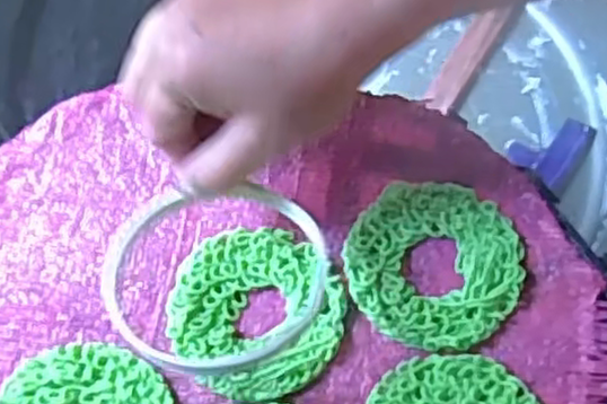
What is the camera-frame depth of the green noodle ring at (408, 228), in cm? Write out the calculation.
Opposite edges: (343, 266), (525, 266)
Physical size across the view ≈ 8.4 cm
Size in the image = 525 − 343 = 182 px
Focal length ≈ 810 px
Depth = focal length × physical size ÷ size in the image = 810 × 8.4 ÷ 182 = 37.4 cm
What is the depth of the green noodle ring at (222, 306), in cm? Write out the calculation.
Opposite edges: (165, 313), (348, 313)
Physical size across the view ≈ 8.3 cm
Size in the image = 348 − 165 = 183 px
Depth = focal length × physical size ÷ size in the image = 810 × 8.3 ÷ 183 = 36.7 cm
